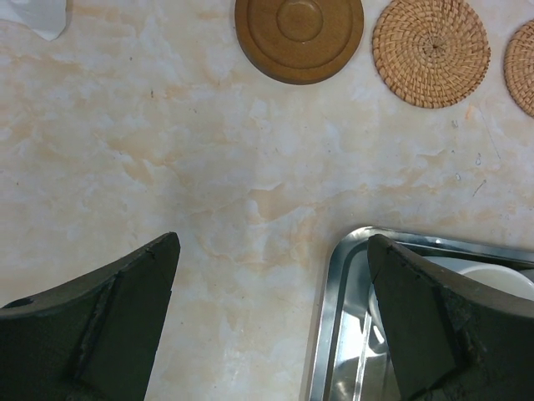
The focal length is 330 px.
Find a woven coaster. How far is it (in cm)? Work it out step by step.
Location: (430, 48)
Endpoints: (373, 53), (490, 53)
Size in the image = 490 - 373 = 117 px
Physical size ≈ 10.7 cm
Distance = focal length · physical size / size in the image = 330 · 10.7 / 117 = 30.2 cm
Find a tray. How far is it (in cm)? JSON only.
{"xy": [351, 362], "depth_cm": 27.0}
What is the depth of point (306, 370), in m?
0.268
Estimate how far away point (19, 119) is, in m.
0.260
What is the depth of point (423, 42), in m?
0.284
